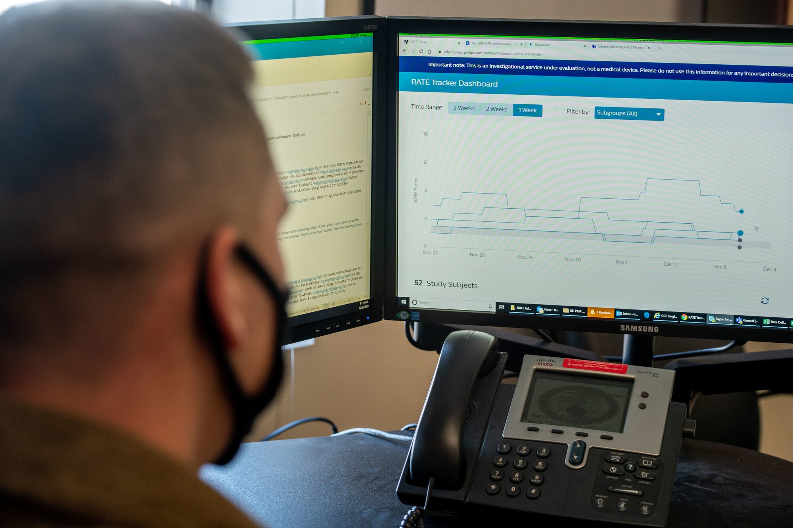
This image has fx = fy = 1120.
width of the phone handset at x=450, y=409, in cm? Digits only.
4.1
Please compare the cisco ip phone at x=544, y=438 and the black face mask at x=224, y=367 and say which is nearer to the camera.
black face mask
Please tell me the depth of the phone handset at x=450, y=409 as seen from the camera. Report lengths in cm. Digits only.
110.3
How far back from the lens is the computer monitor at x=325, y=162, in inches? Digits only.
45.5
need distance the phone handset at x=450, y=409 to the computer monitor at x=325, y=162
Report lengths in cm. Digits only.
28.3
